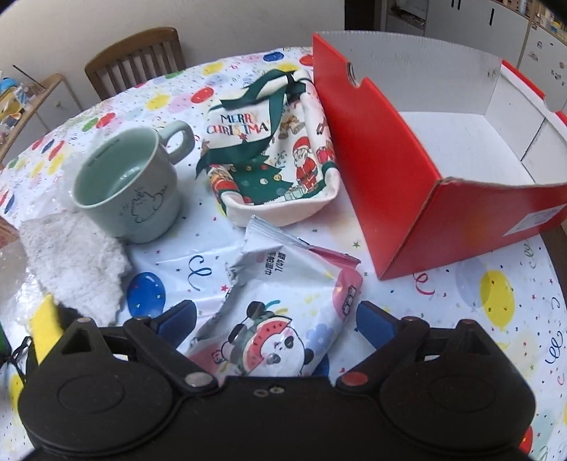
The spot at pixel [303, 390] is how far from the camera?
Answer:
It's 5.4 cm away.
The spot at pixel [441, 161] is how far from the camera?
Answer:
It's 23.5 cm away.
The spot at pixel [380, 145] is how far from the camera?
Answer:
It's 13.6 cm away.
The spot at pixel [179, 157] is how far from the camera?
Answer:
It's 21.6 cm away.
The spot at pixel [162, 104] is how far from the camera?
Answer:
It's 34.3 cm away.
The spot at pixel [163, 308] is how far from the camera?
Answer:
It's 18.5 cm away.
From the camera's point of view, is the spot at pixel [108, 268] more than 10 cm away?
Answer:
Yes
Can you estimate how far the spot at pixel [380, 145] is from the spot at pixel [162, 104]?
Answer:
Just about 35.4 cm.
